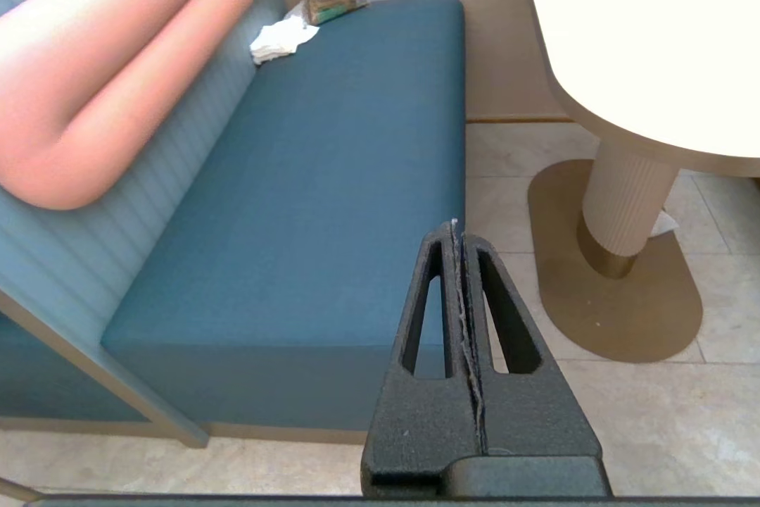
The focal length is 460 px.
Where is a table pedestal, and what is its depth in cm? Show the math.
Location: (618, 293)
Edges: (596, 159), (631, 361)
Size in pixels = √((631 - 596)² + (361 - 159)²) = 205 px
Actual size ≈ 46.1 cm
Depth = focal length × actual size / size in pixels = 460 × 46.1 / 205 = 103.4 cm
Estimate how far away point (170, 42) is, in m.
0.678
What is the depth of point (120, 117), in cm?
59.1
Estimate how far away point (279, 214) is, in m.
0.737
